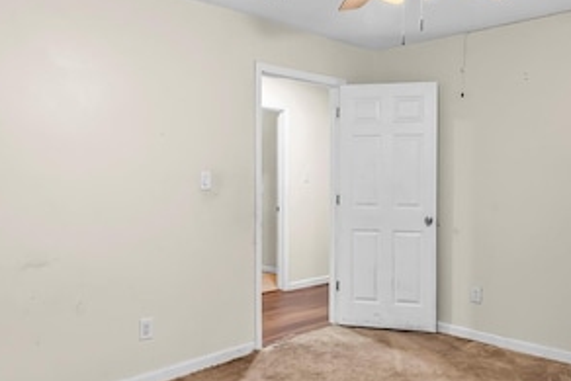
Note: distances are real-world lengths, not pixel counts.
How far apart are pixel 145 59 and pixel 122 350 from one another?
1.73m

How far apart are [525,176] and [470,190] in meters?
0.48

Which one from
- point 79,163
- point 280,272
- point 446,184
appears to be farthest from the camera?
point 280,272

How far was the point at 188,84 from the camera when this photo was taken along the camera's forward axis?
12.1 ft

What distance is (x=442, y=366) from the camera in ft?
11.9

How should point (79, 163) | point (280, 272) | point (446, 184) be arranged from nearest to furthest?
point (79, 163) → point (446, 184) → point (280, 272)

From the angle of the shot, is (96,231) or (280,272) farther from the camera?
(280,272)

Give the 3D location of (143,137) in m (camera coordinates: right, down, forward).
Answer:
(-0.83, -0.32, 3.51)

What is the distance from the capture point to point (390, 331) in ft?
14.9

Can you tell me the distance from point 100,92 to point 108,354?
4.89 feet

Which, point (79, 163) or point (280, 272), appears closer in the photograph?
point (79, 163)

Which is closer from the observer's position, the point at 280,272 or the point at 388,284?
the point at 388,284

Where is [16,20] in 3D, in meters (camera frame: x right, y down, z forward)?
(-1.33, -0.87, 3.01)

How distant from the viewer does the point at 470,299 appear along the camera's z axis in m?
4.24

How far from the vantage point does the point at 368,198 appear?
4.64 metres

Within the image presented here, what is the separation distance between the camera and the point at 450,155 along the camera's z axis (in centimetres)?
440

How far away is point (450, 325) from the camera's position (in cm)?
438

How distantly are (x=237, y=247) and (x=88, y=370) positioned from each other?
3.87 feet

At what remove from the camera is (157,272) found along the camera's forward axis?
358 cm

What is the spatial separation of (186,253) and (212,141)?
750 mm

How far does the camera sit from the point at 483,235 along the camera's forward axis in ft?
13.7

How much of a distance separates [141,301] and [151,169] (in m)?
0.80

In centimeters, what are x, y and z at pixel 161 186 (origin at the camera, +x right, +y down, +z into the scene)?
(-74, -3, 359)
